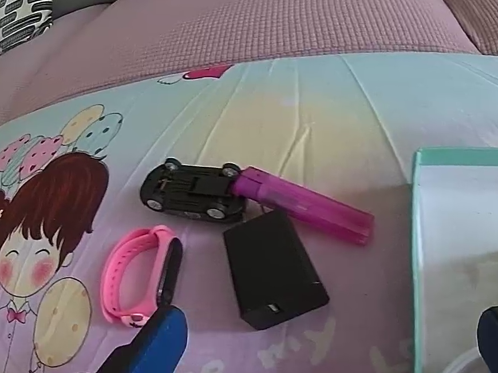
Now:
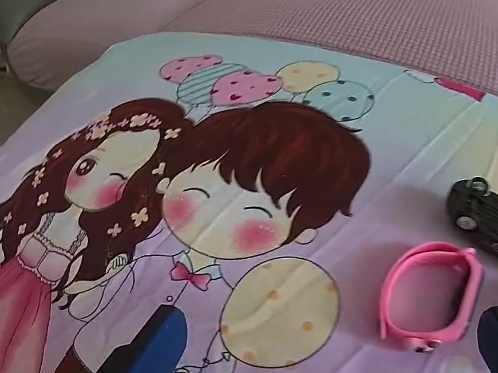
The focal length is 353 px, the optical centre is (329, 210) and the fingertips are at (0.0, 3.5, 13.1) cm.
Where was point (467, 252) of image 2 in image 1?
[158, 229]
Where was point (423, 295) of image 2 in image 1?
[143, 277]
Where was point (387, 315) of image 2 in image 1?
[106, 304]
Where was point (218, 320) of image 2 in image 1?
[32, 340]
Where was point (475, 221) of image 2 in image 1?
[158, 200]
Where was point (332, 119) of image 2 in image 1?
[89, 156]
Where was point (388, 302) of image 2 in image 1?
[106, 293]
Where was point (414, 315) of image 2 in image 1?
[133, 297]
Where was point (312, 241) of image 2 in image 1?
[71, 261]
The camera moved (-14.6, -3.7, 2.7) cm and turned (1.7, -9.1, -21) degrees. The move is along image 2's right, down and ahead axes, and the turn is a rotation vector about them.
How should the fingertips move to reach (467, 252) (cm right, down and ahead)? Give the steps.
In image 1: (158, 229)
Lens distortion: too large to triangulate
Depth ~ 18.1 cm
Right of the camera ~ 7.5 cm
Down from the camera ~ 2.3 cm
From the fingertips = (right, down, depth) - fingertips = (7.5, 2.3, 18.1) - (0.0, 3.5, 13.1) = (7.5, -1.2, 5.0) cm
Between the fingers? no
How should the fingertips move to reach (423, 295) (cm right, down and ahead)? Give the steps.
In image 1: (143, 277)
Lens distortion: too large to triangulate
Depth ~ 18.4 cm
Right of the camera ~ 5.1 cm
Down from the camera ~ 4.6 cm
From the fingertips = (right, down, depth) - fingertips = (5.1, 4.6, 18.4) - (0.0, 3.5, 13.1) = (5.1, 1.1, 5.3) cm
Between the fingers? no
